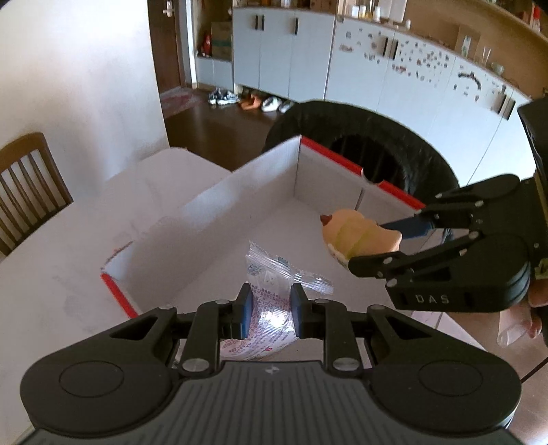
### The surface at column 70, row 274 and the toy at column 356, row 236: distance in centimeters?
About 39.3 cm

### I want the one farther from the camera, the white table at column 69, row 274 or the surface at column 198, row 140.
The surface at column 198, row 140

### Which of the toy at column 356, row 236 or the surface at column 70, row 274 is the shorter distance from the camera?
The toy at column 356, row 236

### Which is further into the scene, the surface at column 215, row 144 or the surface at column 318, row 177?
The surface at column 215, row 144

